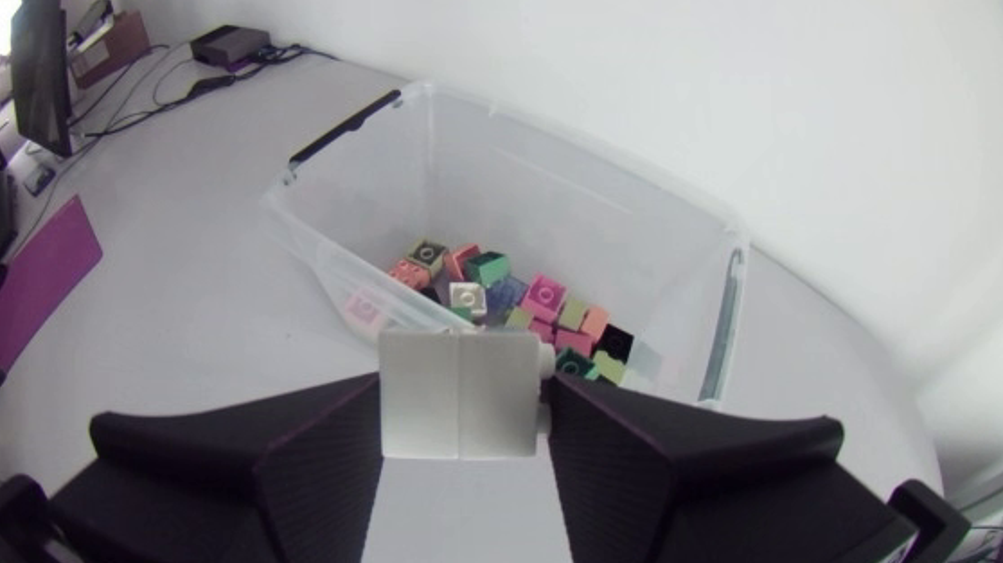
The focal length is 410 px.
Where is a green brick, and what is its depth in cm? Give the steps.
Pixel: (486, 267)
Edge pixels: (466, 276), (507, 263)
Size in pixels = sqrt((507 - 466)^2 + (276 - 263)^2) = 43 px
Physical size: about 3.9 cm
Depth = focal length * physical size / size in pixels = 410 * 3.9 / 43 = 37.2 cm
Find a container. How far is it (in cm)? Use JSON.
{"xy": [439, 168], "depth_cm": 35.7}
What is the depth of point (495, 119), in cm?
30.2
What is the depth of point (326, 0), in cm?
63.0
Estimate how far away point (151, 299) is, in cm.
36.5
